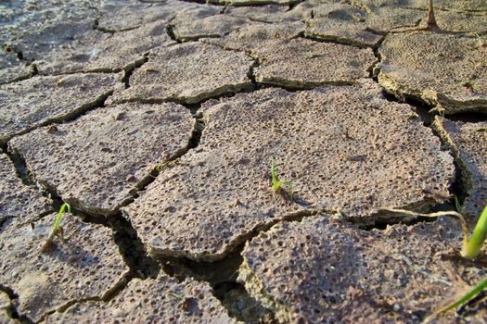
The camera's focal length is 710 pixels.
Prompt: Could you tell me how far apart the green grass sprout at (57,230) and the cracked mud tile at (306,155) really are? Measure in mm. Reply in plain English.
Response: Just about 190 mm.

Prompt: The cracked mud tile at (306,155) is how far from the camera? Measure in mm. Reply in plain English.
Response: Looks like 540 mm.

